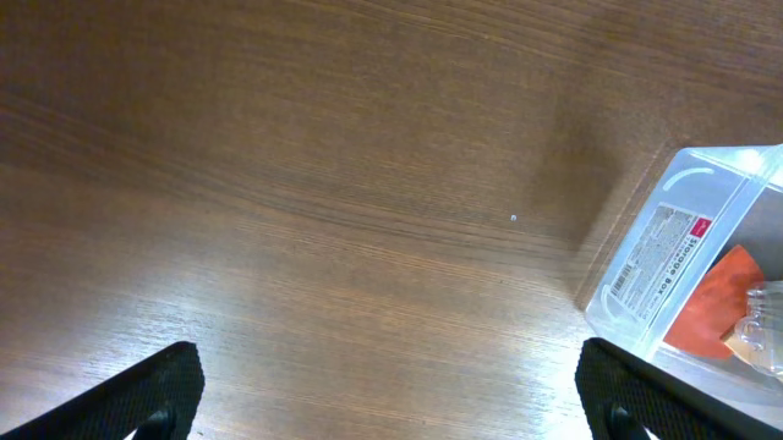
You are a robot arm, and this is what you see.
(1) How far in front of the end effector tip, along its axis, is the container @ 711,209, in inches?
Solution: 6.0 inches
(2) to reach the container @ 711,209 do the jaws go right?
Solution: yes
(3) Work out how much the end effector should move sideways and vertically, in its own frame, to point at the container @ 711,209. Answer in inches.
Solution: right 7.8 inches, then down 1.1 inches
